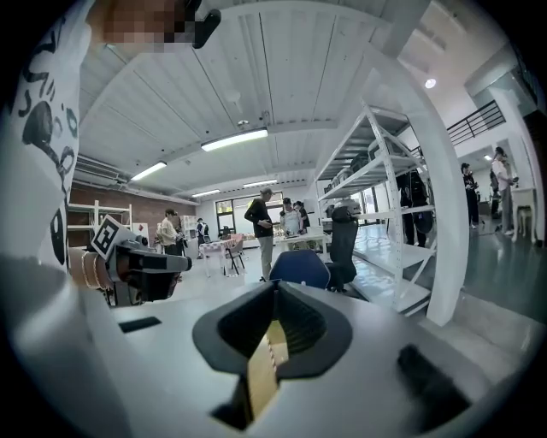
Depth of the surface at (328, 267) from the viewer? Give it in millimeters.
1126 millimeters
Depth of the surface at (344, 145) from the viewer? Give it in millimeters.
1285 millimeters
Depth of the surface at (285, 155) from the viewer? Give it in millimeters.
3417 millimeters
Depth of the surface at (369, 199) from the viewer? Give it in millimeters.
6085 millimeters
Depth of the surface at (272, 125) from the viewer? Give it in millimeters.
2173 millimeters
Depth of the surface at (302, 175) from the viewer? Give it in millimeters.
4580 millimeters
